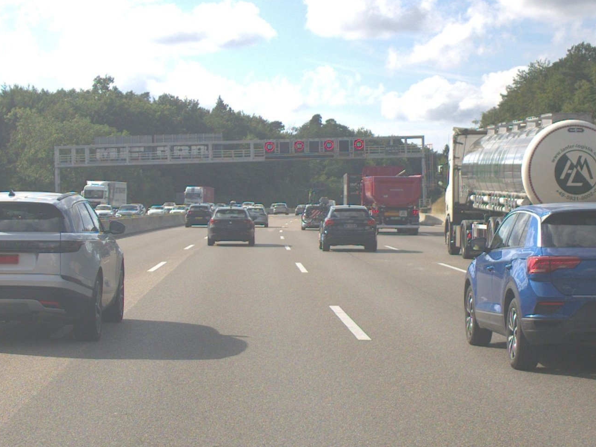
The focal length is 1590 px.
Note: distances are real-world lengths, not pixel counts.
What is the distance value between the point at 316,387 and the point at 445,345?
4500 mm

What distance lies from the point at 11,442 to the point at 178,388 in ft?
10.5

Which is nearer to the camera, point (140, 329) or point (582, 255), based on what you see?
point (582, 255)

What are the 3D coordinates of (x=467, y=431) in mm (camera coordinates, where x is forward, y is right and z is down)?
(10785, 1142, 1399)

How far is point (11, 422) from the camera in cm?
1106

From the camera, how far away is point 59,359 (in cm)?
1550

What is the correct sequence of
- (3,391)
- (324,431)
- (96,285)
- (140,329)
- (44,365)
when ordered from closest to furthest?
(324,431) < (3,391) < (44,365) < (96,285) < (140,329)

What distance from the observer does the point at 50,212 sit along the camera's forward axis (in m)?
15.5

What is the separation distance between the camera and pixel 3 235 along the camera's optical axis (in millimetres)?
15144

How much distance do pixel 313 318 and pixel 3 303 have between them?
275 inches

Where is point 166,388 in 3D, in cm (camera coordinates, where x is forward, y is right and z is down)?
(1319, -109, 137)

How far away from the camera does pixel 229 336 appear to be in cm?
1849

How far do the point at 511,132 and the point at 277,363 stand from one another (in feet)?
98.6

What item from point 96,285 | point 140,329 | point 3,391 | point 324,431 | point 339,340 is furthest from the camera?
point 140,329

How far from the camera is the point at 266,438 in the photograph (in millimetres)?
10441

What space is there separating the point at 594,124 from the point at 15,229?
2169cm

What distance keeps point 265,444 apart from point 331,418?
1429mm

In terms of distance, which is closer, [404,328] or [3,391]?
[3,391]

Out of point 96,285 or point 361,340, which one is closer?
point 96,285

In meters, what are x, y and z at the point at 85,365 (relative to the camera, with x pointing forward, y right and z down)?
(14.96, -2.01, 1.34)

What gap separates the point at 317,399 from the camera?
12551mm

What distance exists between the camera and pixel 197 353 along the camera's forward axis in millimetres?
16378

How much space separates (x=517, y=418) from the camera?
11550 mm
